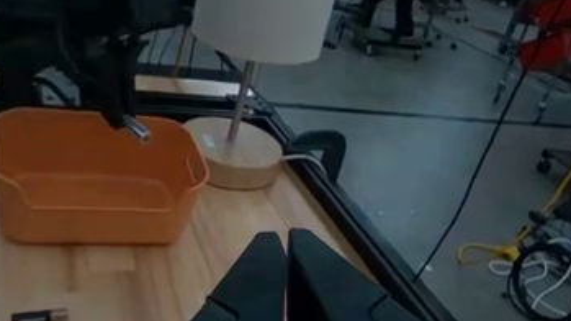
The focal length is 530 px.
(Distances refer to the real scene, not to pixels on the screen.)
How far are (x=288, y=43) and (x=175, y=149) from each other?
0.170 metres

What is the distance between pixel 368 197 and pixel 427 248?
1.242 ft

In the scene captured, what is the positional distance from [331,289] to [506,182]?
323.7cm

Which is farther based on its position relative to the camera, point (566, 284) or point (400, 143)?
point (400, 143)

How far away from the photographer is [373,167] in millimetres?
2834

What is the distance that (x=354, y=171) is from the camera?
2.743m

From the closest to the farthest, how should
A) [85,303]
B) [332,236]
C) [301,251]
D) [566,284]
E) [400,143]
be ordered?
1. [301,251]
2. [85,303]
3. [332,236]
4. [566,284]
5. [400,143]

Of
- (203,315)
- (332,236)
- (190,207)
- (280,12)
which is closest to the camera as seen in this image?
(203,315)

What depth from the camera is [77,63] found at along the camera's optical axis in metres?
0.444

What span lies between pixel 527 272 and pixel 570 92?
2.529 m

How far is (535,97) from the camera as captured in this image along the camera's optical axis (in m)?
4.415

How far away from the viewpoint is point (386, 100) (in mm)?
3842

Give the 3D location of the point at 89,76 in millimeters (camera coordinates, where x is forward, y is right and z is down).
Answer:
(458, -176, -76)

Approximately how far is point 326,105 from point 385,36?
175.2 cm

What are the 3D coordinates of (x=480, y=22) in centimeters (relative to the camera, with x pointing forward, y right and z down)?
(548.5, 188.9, -136.0)

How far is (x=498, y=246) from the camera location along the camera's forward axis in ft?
8.004

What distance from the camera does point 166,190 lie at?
23.55 inches

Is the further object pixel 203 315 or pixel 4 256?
pixel 4 256

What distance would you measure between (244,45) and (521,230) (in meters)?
2.405

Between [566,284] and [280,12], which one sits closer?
[280,12]

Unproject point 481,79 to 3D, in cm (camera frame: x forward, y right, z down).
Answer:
(490.5, 170.1, -71.2)

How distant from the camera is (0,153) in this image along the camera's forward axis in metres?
0.542

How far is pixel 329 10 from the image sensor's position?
0.602 m
